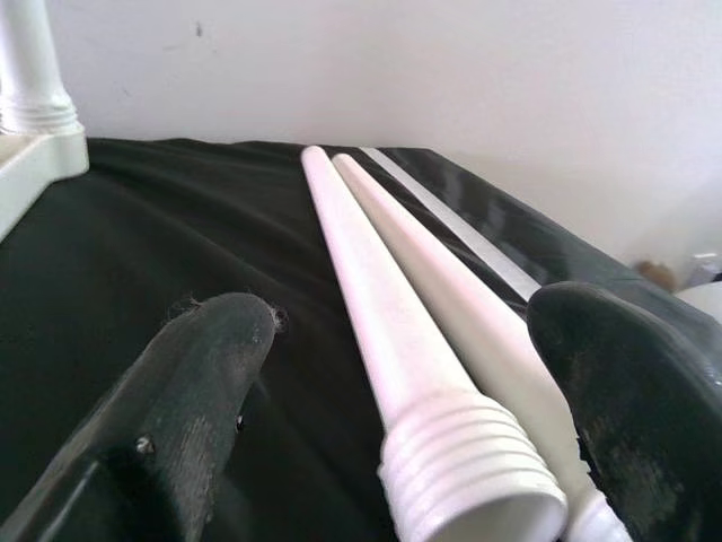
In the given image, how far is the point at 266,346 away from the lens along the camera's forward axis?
96 millimetres

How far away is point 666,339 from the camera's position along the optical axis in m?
0.068

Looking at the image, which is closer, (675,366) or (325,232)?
(675,366)

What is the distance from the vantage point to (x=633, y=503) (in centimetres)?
6.7

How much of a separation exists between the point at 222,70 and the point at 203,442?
1.858 ft

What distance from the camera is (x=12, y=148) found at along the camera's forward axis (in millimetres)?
349

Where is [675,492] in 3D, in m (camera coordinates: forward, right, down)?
(0.061, 0.042, 0.030)

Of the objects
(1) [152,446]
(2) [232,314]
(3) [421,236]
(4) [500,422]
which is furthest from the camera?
(3) [421,236]

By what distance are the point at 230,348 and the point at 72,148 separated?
0.407 meters

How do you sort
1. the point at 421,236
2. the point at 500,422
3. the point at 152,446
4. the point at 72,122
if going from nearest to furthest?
the point at 152,446 < the point at 500,422 < the point at 421,236 < the point at 72,122

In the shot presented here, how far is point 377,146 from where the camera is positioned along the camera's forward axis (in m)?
0.645

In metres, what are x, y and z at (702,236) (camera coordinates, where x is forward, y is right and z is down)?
(0.842, 0.636, -0.055)

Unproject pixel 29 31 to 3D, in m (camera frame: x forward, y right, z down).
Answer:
(0.349, -0.254, -0.180)

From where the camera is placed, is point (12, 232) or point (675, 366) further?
point (12, 232)

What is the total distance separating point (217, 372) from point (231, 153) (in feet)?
1.588

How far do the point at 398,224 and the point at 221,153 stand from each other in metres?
0.307

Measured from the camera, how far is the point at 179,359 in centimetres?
6.7

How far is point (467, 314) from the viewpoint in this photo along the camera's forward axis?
199 mm

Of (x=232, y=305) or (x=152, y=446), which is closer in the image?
(x=152, y=446)

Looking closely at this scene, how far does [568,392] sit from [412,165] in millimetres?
527

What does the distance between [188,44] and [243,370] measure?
551 mm

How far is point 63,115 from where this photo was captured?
15.02 inches

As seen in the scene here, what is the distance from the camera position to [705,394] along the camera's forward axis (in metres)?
0.060
